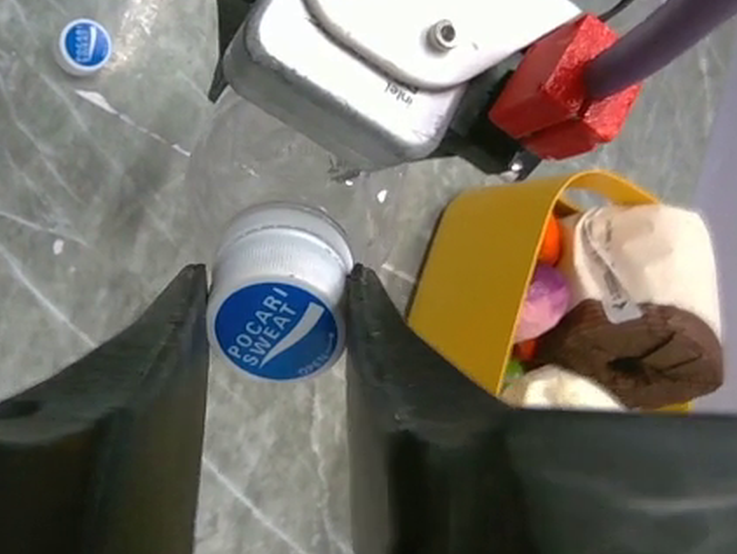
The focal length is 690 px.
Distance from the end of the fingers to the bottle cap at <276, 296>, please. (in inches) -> 0.8 inches
